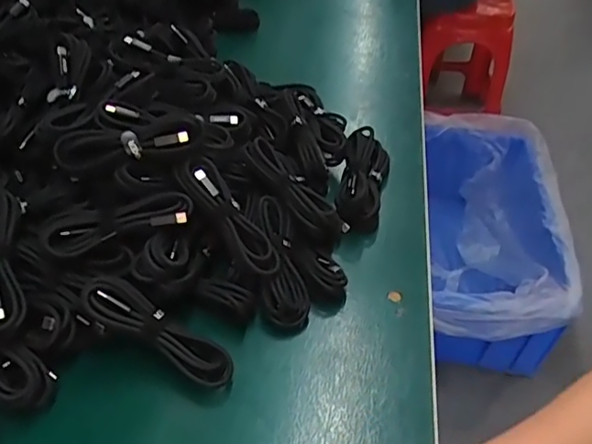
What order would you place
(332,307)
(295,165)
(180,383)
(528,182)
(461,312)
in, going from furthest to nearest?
1. (528,182)
2. (461,312)
3. (295,165)
4. (332,307)
5. (180,383)

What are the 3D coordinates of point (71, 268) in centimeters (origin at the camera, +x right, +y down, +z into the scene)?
(-16.7, 3.4, 40.2)

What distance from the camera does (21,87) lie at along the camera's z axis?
488 mm

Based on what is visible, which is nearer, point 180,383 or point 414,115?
point 180,383

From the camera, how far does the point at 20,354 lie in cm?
36.2

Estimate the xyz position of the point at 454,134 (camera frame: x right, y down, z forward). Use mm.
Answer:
(441, -243, 1502)

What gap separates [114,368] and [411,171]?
333 millimetres

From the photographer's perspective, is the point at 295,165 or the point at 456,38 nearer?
the point at 295,165

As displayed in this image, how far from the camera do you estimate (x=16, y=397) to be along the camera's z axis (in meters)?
0.353

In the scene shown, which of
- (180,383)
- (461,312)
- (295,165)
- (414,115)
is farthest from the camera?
(461,312)

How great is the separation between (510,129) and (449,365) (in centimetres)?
66.7

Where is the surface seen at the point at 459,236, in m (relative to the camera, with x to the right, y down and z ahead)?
(0.435, 0.038, 1.441)

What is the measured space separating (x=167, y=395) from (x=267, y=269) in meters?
0.114

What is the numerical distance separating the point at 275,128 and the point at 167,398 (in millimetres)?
281

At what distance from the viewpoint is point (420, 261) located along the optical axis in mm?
459

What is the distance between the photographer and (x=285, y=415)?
0.369 meters

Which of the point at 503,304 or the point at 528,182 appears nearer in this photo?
the point at 503,304

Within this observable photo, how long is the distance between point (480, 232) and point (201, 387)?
48.06 inches

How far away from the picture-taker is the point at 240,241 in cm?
41.2

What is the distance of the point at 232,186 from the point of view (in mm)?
472

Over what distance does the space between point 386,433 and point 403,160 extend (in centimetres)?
29.0

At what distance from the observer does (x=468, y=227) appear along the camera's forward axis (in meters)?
1.466

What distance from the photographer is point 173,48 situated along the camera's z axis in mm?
567
